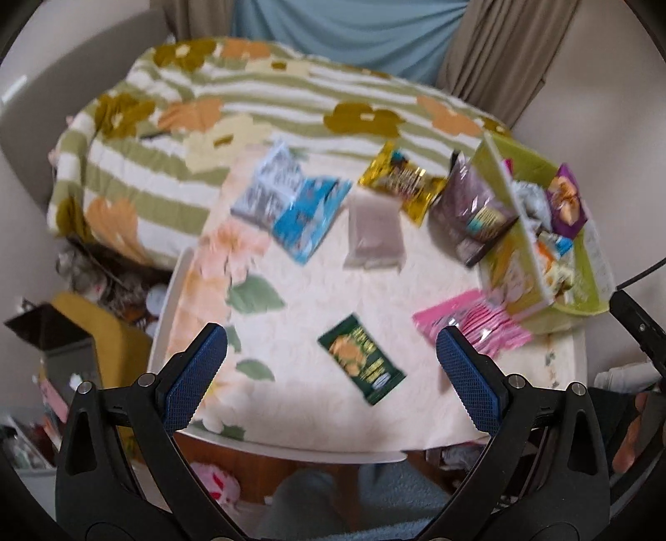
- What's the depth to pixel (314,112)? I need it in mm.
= 752
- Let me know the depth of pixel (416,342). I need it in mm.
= 283
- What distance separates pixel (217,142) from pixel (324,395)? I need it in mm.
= 711
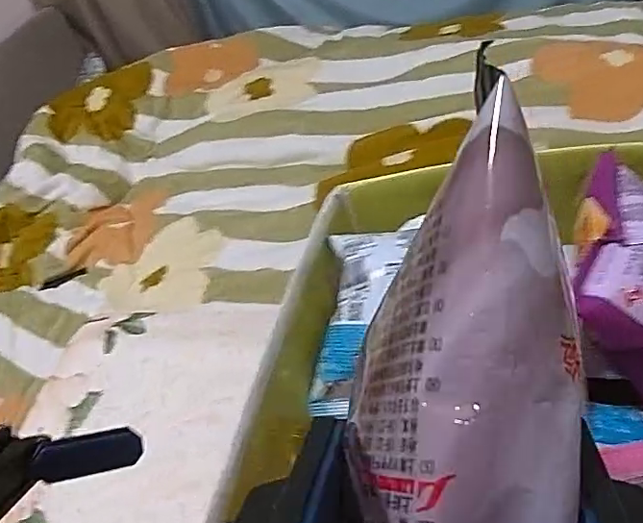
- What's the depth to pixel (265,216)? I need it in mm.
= 975
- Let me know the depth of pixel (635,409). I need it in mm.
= 267
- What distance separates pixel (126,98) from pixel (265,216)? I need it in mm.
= 644
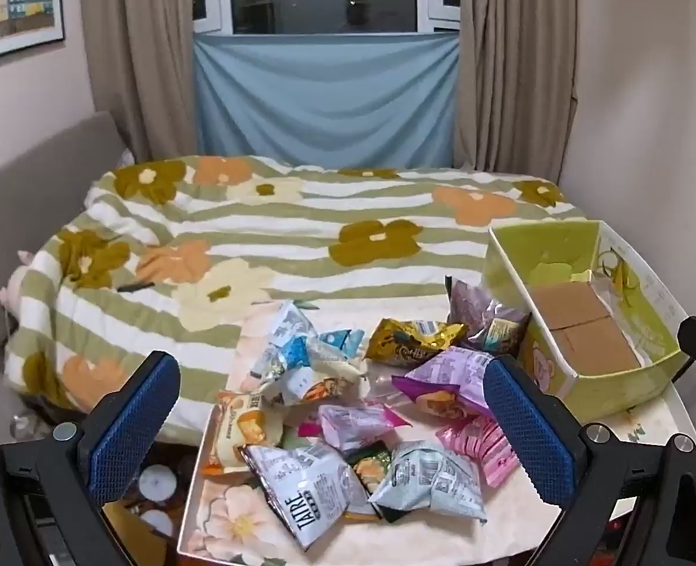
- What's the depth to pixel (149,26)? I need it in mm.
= 1036
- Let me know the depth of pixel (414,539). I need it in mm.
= 300
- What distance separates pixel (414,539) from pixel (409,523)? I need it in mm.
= 21
